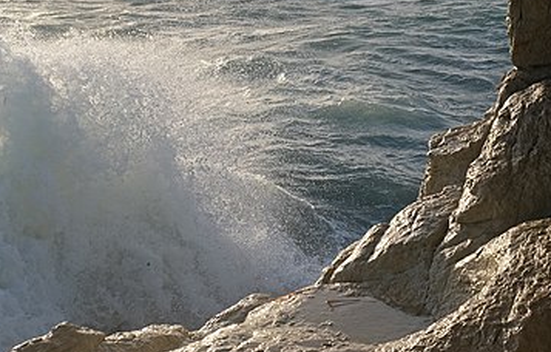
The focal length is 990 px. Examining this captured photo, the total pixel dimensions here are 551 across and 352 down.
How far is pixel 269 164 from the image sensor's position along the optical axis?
11637 mm

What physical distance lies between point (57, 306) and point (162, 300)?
37.1 inches

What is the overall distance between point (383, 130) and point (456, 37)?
5.77 meters

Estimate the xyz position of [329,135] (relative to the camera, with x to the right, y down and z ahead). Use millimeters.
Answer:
(682, -521, 12587)

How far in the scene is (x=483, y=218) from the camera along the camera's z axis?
16.5 feet

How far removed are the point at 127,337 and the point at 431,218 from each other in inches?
70.8

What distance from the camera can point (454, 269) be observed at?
4812 millimetres

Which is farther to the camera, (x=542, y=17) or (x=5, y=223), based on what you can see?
(x=5, y=223)

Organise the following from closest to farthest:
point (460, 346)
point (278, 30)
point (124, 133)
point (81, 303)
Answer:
point (460, 346)
point (81, 303)
point (124, 133)
point (278, 30)

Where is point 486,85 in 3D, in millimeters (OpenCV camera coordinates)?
(3117, -1336, 14693)

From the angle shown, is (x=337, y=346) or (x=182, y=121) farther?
(x=182, y=121)

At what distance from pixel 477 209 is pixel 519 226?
17.5 inches

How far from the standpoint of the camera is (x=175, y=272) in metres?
9.43

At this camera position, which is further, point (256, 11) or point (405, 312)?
point (256, 11)

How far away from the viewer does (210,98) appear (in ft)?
45.8

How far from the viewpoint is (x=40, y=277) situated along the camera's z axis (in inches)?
366

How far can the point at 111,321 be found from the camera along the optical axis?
28.8 feet

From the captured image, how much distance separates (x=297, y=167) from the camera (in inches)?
454

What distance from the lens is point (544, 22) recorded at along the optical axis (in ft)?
18.1

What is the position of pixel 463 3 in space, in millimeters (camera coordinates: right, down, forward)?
(4015, -3674, 21141)

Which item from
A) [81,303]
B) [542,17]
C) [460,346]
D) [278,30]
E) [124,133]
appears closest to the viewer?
[460,346]

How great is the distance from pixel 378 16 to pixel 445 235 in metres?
15.3

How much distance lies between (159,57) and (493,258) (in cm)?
1205
